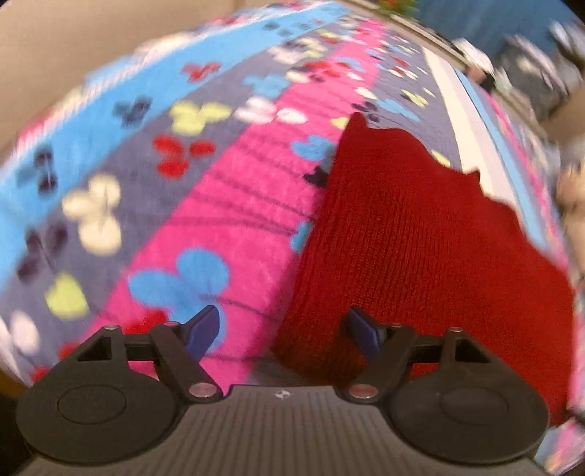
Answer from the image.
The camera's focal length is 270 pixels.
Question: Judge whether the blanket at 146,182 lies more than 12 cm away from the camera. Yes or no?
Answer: Yes

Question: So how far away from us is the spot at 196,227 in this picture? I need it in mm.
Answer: 211 mm

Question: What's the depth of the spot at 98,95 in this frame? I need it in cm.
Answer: 25.2 cm

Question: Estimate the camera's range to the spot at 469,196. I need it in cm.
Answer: 27.7 cm

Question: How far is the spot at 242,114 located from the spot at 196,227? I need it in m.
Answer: 0.166 m

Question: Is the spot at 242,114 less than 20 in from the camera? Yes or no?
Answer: Yes

